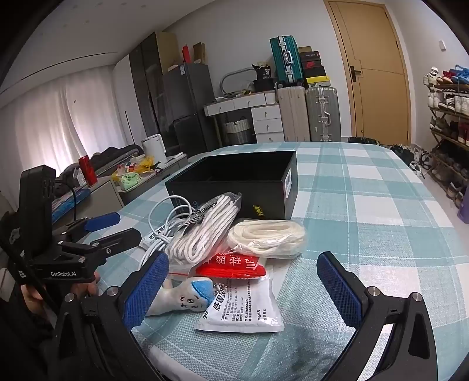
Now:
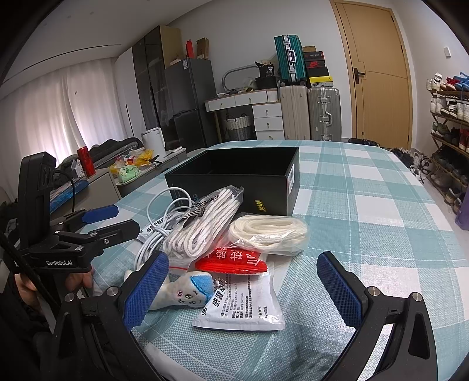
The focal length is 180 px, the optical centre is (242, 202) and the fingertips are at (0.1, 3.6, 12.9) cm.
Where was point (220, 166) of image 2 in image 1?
[218, 172]
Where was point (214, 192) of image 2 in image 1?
[213, 199]
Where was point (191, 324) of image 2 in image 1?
[194, 328]
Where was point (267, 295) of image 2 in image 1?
[266, 298]
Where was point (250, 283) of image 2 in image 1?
[250, 287]
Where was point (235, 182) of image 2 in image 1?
[233, 188]
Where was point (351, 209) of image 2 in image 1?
[349, 210]
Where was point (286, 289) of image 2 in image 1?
[285, 292]
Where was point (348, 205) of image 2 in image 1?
[347, 206]
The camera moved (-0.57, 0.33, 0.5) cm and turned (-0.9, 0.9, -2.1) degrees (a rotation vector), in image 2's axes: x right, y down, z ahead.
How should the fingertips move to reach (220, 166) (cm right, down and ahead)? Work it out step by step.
Match in image 1: (218, 172)
Lens distortion: small
With the camera's turn undone = (218, 172) rotated by (0.9, -0.9, 2.1) degrees = (216, 168)
Disparity in x = 216 - 220 = -4 px, too small to triangulate
Estimated depth ≈ 36.0 cm
Right of the camera ≈ -4.6 cm
Down from the camera ≈ -7.5 cm
Offset = (right, down, depth) - fingertips = (-4.6, -7.5, 36.0) - (0.1, 3.6, 12.9) = (-4.7, -11.1, 23.1) cm
Would the fingertips close on that exact spot? no
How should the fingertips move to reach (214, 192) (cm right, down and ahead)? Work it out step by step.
Match in image 1: (213, 199)
Lens distortion: small
With the camera's turn undone = (213, 199) rotated by (0.9, -0.9, 2.1) degrees = (210, 195)
Disparity in x = 210 - 214 = -4 px, too small to triangulate
Estimated depth ≈ 22.2 cm
Right of the camera = (x - centre x) * depth / focal length = (214 - 242) * 22.2 / 180 = -3.5 cm
Down from the camera = (y - centre y) * depth / focal length = (192 - 202) * 22.2 / 180 = -1.2 cm
Offset = (right, down, depth) - fingertips = (-3.5, -1.2, 22.2) - (0.1, 3.6, 12.9) = (-3.6, -4.8, 9.3) cm
Would the fingertips close on that exact spot? no
